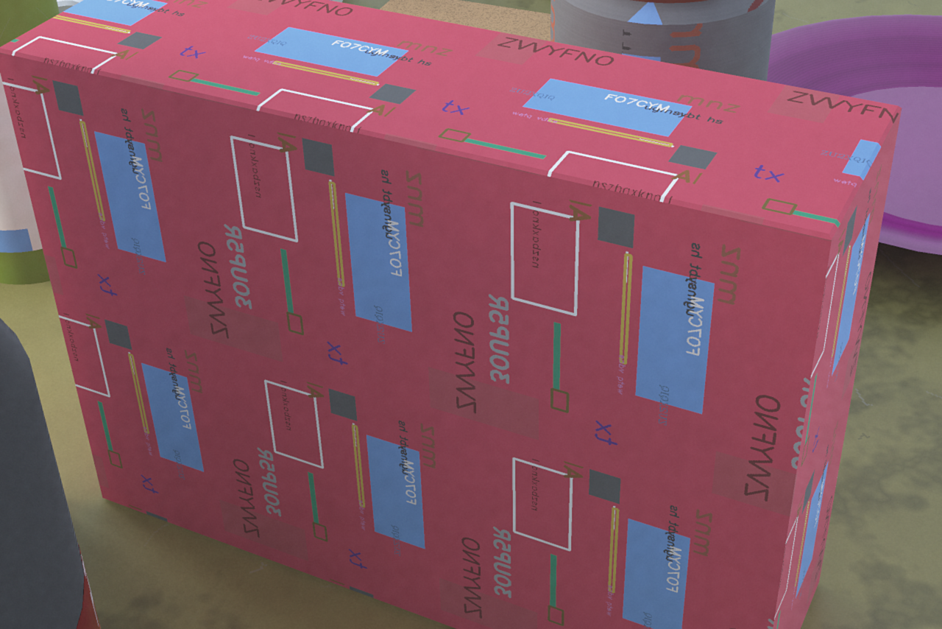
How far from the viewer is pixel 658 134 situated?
12.04 inches

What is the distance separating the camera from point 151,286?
0.373 m

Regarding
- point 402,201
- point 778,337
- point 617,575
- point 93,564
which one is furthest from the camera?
point 93,564

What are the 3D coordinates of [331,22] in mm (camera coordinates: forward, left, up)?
(359, 36, 75)

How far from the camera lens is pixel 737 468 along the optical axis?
313 millimetres

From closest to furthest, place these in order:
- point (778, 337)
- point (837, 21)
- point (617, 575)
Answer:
1. point (778, 337)
2. point (617, 575)
3. point (837, 21)

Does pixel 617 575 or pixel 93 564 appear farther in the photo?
pixel 93 564

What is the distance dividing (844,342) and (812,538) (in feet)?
0.213

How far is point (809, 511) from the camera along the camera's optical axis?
13.50 inches

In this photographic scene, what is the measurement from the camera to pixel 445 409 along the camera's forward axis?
346 mm

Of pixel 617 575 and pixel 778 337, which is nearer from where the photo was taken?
pixel 778 337

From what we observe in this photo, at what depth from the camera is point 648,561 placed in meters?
0.342

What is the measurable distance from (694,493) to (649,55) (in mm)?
168

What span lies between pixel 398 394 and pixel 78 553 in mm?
152

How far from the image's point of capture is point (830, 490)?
0.373m

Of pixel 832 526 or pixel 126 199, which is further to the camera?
pixel 832 526

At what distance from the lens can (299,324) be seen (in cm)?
35.4

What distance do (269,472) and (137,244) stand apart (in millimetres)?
75

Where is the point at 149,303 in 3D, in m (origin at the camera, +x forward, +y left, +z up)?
(0.377, 0.087, 0.003)

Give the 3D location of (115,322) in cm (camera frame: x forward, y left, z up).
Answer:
(38.9, 10.0, -0.2)

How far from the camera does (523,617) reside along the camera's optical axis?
14.82 inches

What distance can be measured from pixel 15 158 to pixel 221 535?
0.178 meters

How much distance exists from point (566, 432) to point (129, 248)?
0.419 feet
